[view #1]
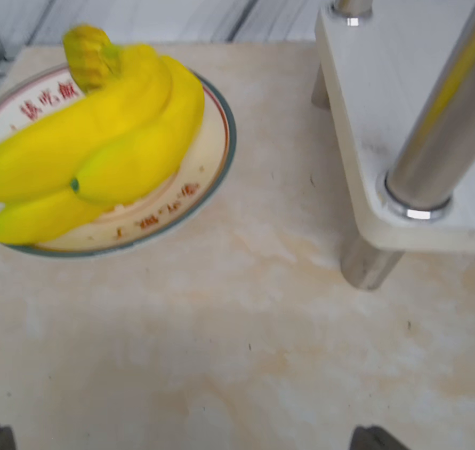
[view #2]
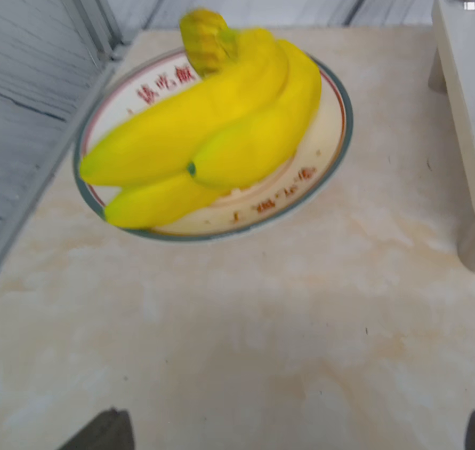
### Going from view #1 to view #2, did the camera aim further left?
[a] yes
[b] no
a

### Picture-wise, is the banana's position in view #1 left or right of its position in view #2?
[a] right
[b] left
b

